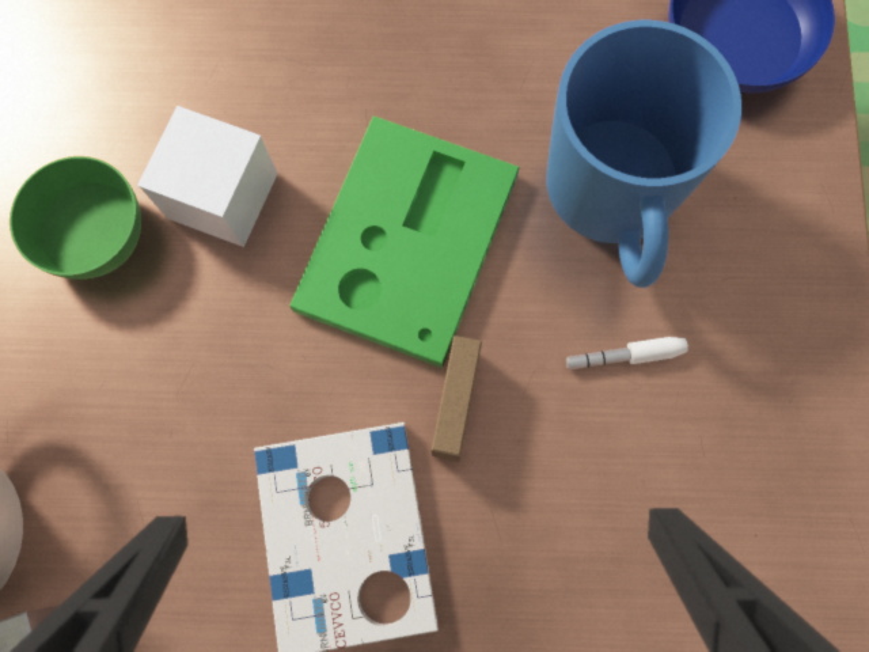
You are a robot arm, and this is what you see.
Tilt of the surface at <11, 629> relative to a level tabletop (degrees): 0
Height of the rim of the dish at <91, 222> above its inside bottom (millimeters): 20
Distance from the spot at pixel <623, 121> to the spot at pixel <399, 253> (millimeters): 131
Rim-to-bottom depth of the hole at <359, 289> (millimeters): 6
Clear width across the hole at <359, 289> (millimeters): 21
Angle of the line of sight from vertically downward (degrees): 14
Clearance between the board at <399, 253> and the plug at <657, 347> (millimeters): 53
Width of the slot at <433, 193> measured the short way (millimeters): 17
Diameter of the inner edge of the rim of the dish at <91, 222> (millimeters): 57
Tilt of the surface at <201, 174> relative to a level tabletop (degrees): 0
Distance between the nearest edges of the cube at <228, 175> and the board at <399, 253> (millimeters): 36
